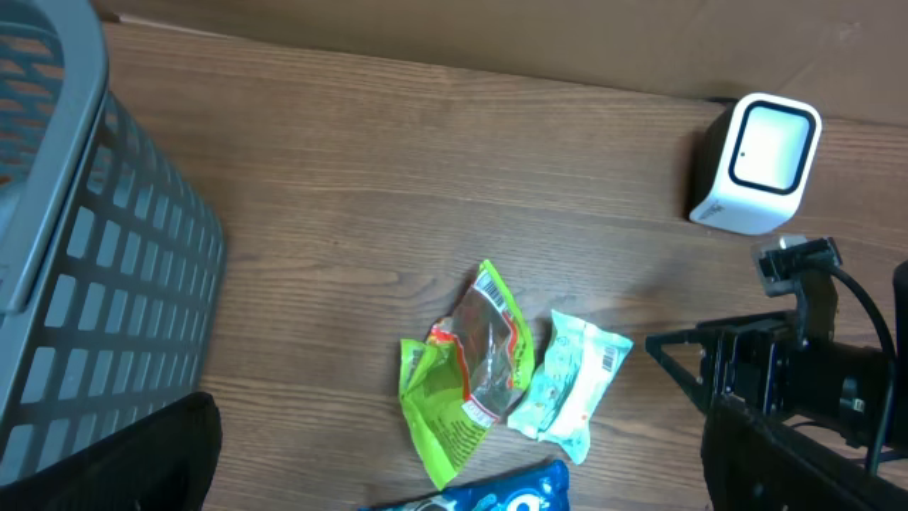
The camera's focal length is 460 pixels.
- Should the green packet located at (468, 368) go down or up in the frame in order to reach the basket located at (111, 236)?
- Up.
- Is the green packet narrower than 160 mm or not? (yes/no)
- Yes.
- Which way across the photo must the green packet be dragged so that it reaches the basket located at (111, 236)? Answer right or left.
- Left.
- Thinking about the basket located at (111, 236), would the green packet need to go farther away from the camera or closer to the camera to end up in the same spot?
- Closer.
